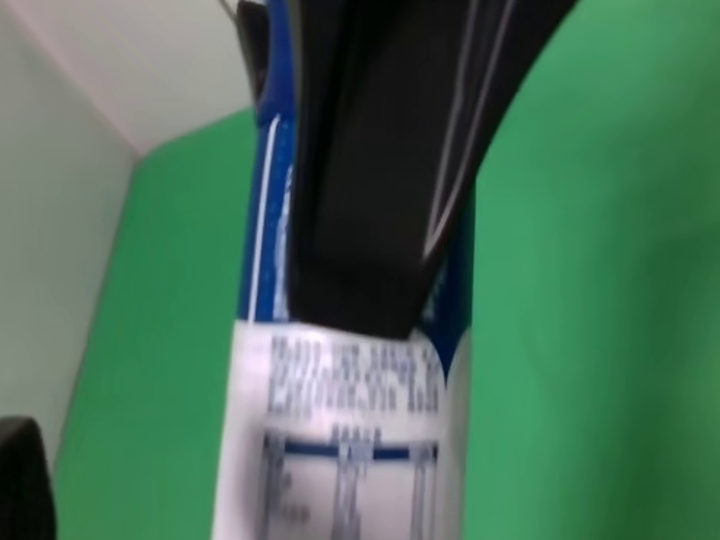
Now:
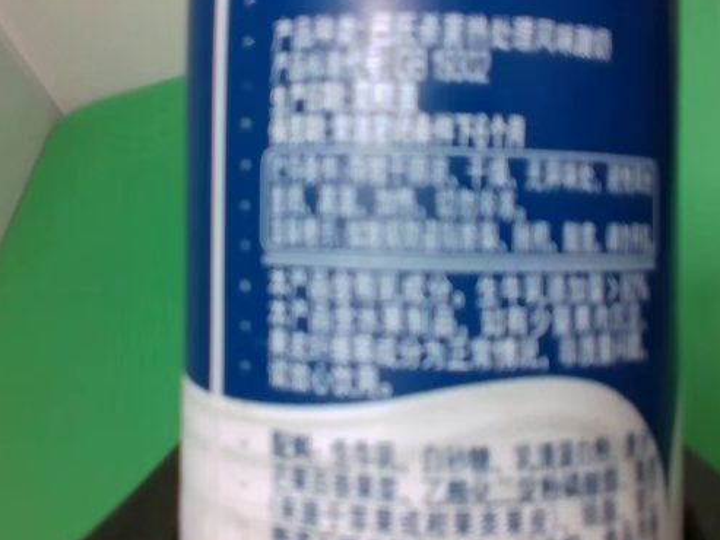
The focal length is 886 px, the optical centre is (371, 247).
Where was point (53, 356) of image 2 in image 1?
[162, 347]
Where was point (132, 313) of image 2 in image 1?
[221, 306]
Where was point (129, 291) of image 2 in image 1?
[216, 288]
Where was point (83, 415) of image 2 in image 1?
[193, 390]
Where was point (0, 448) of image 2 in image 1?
[130, 423]
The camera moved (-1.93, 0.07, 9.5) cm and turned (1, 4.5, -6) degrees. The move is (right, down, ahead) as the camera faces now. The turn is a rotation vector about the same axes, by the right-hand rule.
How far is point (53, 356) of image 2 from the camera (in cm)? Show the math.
In image 1: (162, 347)
Lens distortion: small
Without the rotation = (162, 347) rotated by (-1, -4.5, 6) degrees = (76, 338)
Disparity in x = 76 - 53 = 23 px
Pixels from centre = 76 - 371 = -295 px
Depth = (focal length × move right - pixels from centre × move ahead) / disparity = (886 × (-1.93) - (-295) × 9.5) / 23 = (-1709.98 - (-2802.5)) / 23 = 1092.52 / 23 = 47.5 cm
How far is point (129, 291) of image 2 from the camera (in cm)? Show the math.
In image 1: (216, 288)
Lens distortion: small
Without the rotation = (216, 288) rotated by (-1, -4.5, 6) degrees = (139, 284)
Disparity in x = 139 - 129 = 10 px
Pixels from centre = 139 - 371 = -232 px
Depth = (focal length × move right - pixels from centre × move ahead) / disparity = (886 × (-1.93) - (-232) × 9.5) / 10 = (-1709.98 - (-2204)) / 10 = 494.02 / 10 = 49.4 cm
